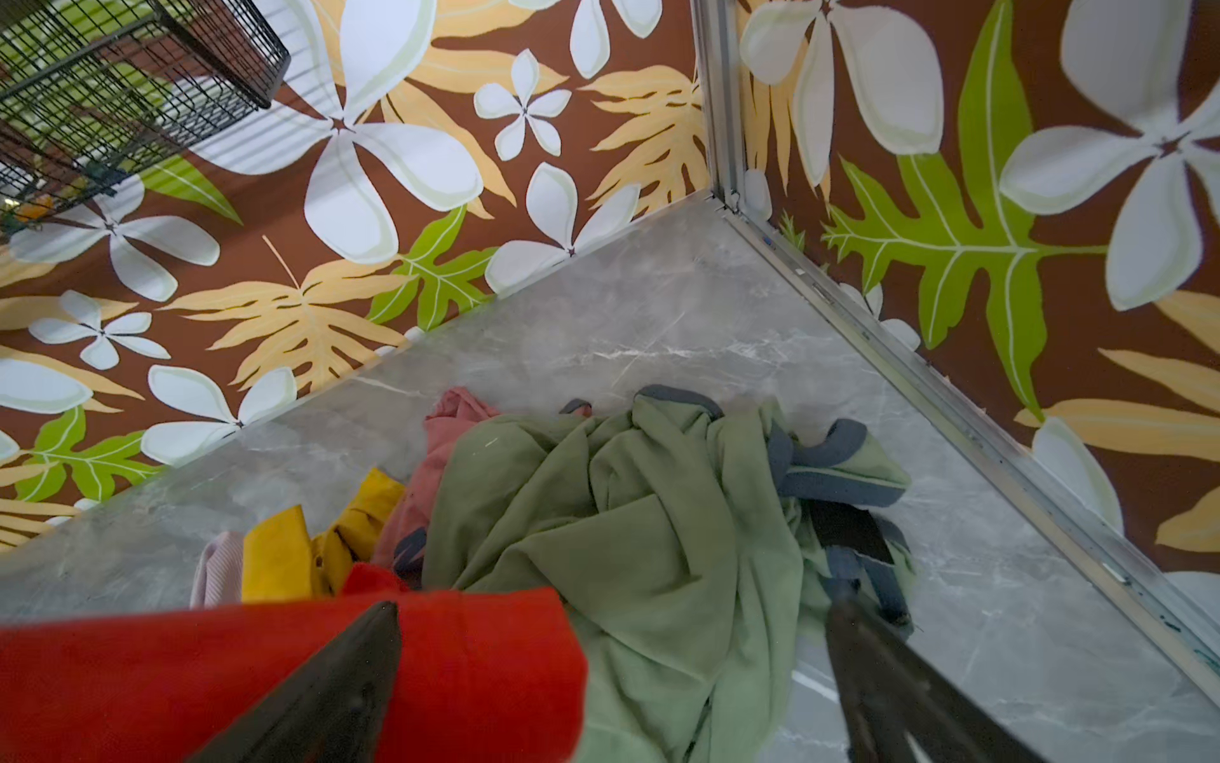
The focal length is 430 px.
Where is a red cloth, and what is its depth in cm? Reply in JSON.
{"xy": [459, 411], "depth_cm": 43.0}
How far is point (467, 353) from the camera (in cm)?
50.8
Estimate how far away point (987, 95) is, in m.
0.239
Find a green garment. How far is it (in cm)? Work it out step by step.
Position in the image: (629, 510)
Endpoints: (422, 579), (828, 572)
Span in pixels = √((828 − 422)² + (579 − 572)²) = 406 px
Real span ≈ 23.2 cm
Distance from the camera = focal length × real span / span in pixels = 430 × 23.2 / 406 = 24.6 cm
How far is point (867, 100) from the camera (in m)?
0.320
